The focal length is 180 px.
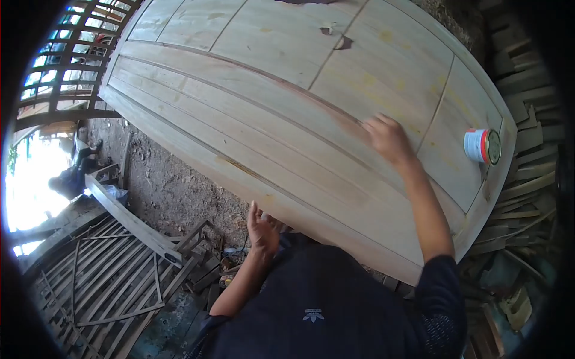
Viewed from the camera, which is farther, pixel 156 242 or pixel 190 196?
pixel 190 196

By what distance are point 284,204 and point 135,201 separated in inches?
86.31

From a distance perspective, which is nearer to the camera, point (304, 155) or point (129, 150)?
point (304, 155)

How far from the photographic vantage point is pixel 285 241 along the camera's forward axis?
1.776 ft

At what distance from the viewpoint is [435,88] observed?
1.175ft

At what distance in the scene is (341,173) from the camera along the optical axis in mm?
458

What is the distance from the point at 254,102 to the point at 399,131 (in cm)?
36.2

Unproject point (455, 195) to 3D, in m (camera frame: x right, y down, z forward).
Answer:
(0.520, 0.034, 0.403)

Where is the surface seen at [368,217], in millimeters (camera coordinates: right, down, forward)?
(218, 90, 477)

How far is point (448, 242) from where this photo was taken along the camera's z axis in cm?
27.1

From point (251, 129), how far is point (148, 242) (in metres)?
1.408

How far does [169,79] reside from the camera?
0.446 m

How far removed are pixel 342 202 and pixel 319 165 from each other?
0.377 feet

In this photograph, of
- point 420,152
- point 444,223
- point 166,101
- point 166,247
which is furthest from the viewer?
point 166,247

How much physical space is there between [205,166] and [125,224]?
1.520 meters

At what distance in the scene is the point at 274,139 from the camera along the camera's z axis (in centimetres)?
46.2

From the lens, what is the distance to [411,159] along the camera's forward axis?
0.334 meters

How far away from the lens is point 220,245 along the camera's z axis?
62.65 inches

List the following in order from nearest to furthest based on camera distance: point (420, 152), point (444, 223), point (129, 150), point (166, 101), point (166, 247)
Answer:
point (444, 223) → point (420, 152) → point (166, 101) → point (166, 247) → point (129, 150)

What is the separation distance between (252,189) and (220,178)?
10.0 centimetres

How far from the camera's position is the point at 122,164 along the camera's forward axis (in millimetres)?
1503

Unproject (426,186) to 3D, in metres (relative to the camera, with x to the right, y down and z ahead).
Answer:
(0.296, 0.003, 0.320)
